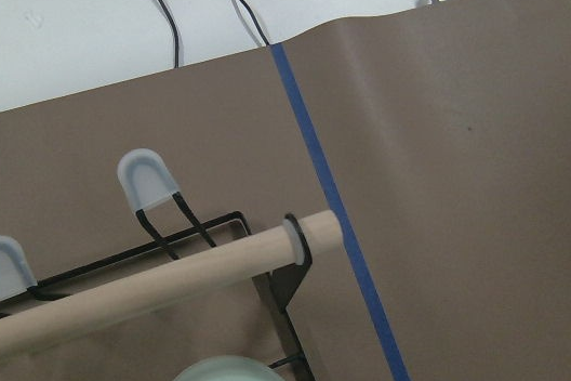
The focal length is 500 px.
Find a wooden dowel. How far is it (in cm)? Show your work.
Location: (85, 312)
Edges: (85, 290), (98, 329)
Size in pixels = √((98 − 85)² + (329 − 290)²) = 41 px
Actual size ≈ 1.4 cm
Depth = focal length × actual size ÷ size in pixels = 500 × 1.4 ÷ 41 = 17.1 cm
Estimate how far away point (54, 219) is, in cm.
35.9
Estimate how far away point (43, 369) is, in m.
0.33
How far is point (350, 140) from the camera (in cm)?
37.8
